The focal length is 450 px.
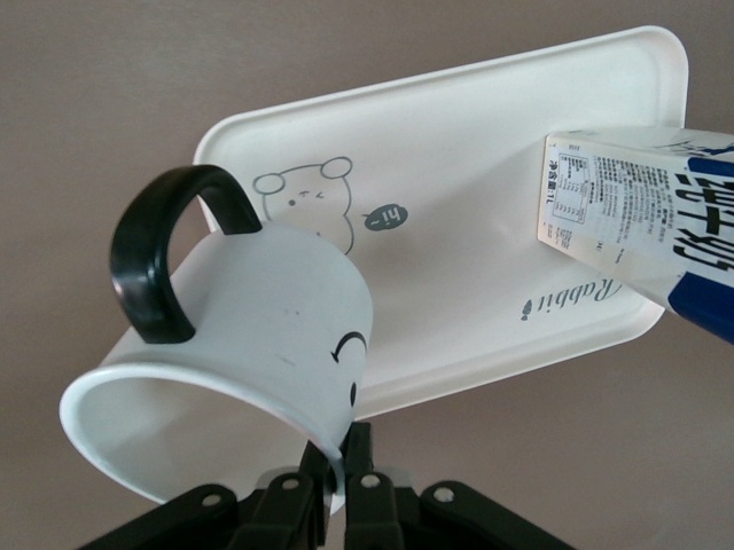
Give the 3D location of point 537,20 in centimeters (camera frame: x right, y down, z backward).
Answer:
(9.8, -15.2, -25.8)

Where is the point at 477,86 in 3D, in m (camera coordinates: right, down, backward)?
(0.064, -0.116, -0.264)

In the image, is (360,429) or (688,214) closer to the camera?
(360,429)

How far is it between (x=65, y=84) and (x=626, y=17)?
1.052 ft

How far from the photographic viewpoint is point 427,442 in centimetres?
36.3

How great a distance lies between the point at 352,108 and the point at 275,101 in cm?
4.4

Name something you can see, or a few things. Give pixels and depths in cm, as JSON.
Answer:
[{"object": "white mug", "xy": [228, 355], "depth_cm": 11.3}]

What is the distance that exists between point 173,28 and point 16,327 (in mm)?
201

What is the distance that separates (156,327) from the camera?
0.354 ft

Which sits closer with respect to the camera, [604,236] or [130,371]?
[130,371]

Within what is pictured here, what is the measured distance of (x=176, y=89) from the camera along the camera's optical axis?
9.39 inches

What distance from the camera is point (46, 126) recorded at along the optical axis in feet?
0.767

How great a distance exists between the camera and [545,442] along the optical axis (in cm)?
38.8

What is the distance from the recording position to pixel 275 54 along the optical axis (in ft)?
0.790

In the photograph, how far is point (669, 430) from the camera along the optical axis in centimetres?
41.1

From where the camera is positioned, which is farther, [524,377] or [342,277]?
[524,377]

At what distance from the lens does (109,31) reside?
0.734 ft

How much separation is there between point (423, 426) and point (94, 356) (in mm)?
242
